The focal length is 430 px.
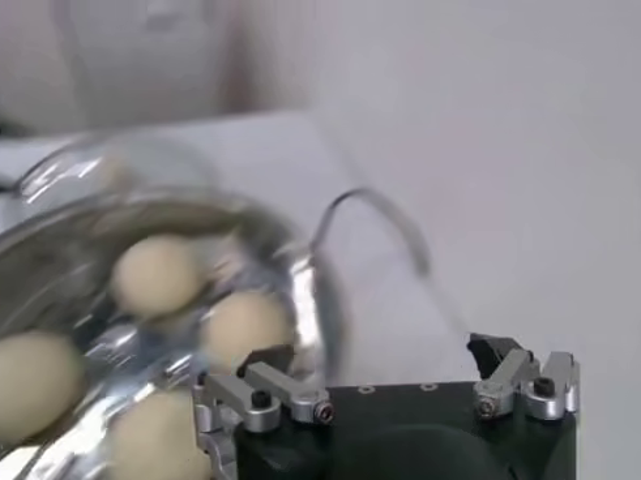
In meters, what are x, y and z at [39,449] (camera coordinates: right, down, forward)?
(-0.205, 0.154, 0.330)

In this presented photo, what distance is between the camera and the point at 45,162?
718 millimetres

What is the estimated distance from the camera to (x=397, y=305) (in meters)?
0.624

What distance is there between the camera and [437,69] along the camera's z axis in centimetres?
53.2

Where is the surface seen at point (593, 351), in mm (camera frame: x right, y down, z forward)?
(272, 111, 401)

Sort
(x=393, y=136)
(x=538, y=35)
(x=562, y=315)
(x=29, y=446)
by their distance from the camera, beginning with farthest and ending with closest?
(x=393, y=136) → (x=562, y=315) → (x=538, y=35) → (x=29, y=446)

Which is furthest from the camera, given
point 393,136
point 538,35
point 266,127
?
point 266,127

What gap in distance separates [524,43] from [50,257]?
1.569ft

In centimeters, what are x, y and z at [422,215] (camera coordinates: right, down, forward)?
(15.5, -3.6, 64.2)

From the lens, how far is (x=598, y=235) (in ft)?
1.193

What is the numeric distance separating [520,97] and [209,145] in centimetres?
54.0

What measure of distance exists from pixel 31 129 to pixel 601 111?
1.133 m

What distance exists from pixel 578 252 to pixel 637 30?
0.630 ft

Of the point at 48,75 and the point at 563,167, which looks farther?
the point at 48,75

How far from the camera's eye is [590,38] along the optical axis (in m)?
0.330

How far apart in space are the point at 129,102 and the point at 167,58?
5.66 inches

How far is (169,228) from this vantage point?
0.442m

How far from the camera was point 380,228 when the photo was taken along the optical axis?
0.714 meters

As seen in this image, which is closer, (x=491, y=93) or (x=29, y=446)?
(x=29, y=446)

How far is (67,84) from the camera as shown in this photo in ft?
3.258

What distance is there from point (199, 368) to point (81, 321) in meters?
0.118

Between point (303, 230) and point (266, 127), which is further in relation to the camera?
point (266, 127)

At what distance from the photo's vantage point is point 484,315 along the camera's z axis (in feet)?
1.823
